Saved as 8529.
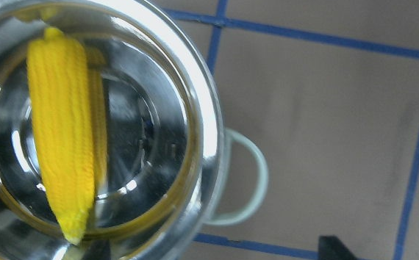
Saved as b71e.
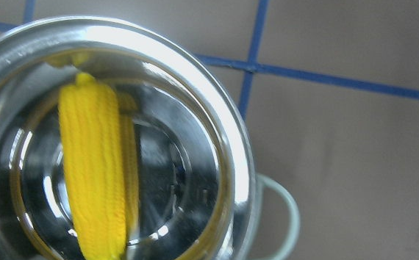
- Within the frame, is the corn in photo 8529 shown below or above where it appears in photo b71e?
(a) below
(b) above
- (b) above
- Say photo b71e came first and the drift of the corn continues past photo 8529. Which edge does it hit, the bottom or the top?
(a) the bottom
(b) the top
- (b) the top
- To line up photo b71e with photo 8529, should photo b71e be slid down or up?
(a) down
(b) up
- (b) up
